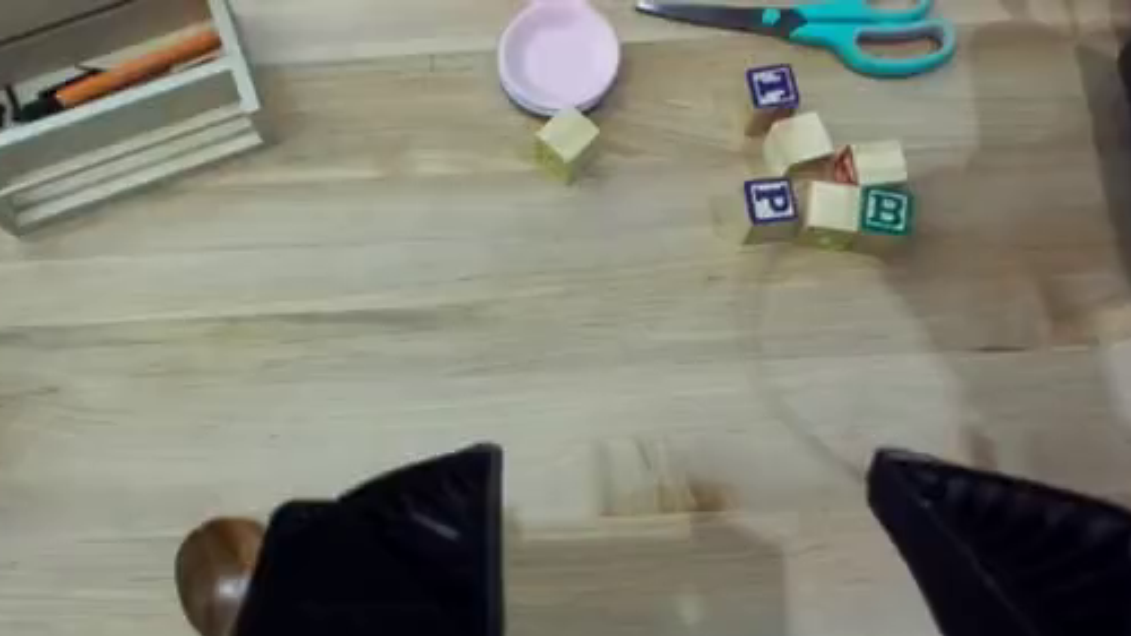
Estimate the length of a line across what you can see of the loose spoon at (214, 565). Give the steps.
Physical size ≈ 6.5 cm
Endpoints: (193, 628), (231, 517)
Size in the image = √((231 − 193)² + (628 − 517)²) = 117 px
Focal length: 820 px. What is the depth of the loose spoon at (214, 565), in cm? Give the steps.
Depth = focal length × physical size / size in the image = 820 × 6.5 / 117 = 45.6 cm
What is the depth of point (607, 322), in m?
0.518
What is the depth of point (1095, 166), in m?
0.531
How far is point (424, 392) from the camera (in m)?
0.512
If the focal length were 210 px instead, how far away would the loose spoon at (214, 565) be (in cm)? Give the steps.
Depth = focal length × physical size / size in the image = 210 × 6.5 / 117 = 11.7 cm
